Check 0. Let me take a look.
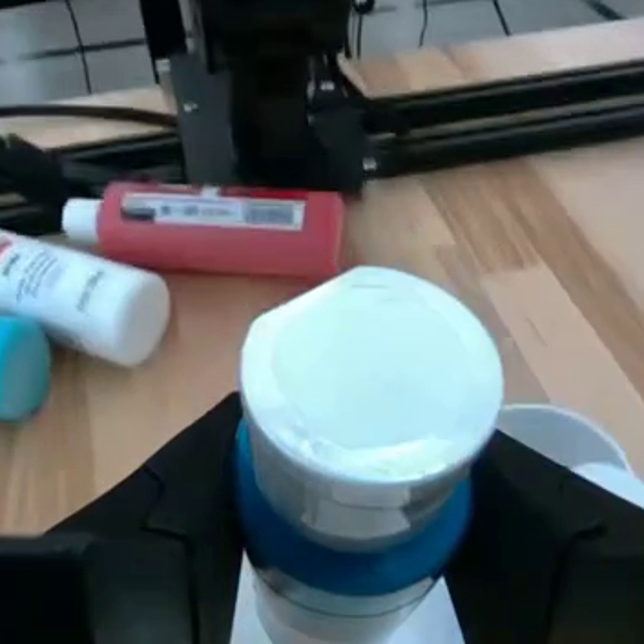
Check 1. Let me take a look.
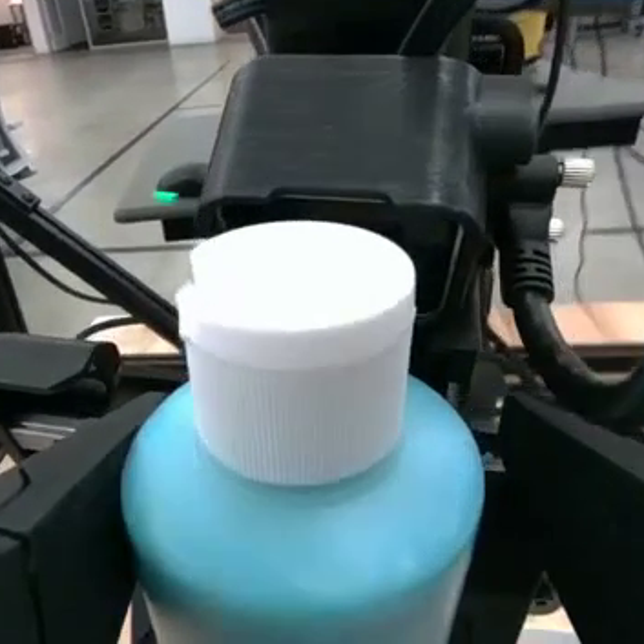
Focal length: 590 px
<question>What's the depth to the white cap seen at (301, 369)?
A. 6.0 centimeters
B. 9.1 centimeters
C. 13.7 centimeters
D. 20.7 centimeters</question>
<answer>A</answer>
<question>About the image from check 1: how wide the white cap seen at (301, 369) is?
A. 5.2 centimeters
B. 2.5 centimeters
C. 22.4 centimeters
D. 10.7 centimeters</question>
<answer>B</answer>
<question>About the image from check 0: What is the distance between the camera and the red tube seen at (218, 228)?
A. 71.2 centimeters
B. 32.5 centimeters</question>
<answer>B</answer>
